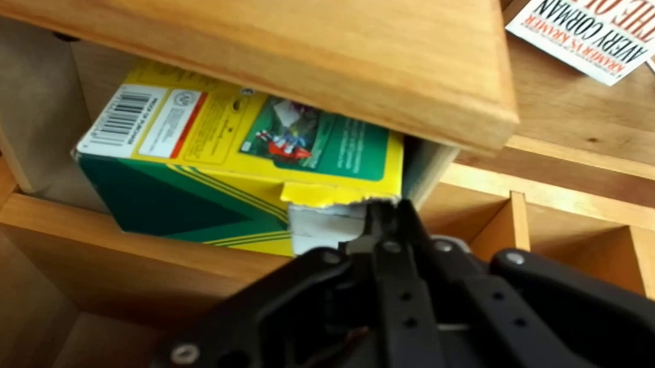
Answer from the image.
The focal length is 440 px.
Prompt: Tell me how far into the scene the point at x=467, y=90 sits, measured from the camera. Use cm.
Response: Approx. 13.4 centimetres.

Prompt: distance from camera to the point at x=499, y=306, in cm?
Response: Approx. 9.5 centimetres.

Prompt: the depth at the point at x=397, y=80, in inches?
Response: Approx. 5.2 inches.

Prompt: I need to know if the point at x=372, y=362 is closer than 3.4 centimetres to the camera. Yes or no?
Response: No.

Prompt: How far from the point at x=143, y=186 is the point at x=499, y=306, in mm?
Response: Approx. 134 millimetres.

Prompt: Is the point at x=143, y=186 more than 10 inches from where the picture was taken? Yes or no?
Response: No.

